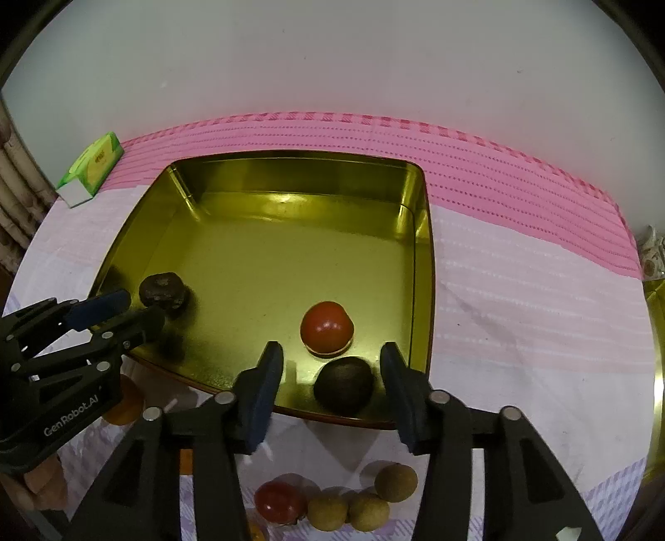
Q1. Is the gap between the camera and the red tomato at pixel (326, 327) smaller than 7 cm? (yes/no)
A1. no

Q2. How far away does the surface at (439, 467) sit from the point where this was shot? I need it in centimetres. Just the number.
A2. 4.7

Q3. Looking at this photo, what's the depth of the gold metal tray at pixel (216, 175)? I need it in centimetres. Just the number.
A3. 21.1

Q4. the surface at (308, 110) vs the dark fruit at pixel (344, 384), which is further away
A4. surface at (308, 110)

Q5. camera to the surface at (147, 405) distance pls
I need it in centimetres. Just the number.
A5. 14.0

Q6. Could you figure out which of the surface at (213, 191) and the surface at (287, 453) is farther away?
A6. surface at (213, 191)

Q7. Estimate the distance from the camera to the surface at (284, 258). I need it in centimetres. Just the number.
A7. 19.3

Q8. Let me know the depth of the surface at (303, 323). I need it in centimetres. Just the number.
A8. 14.6

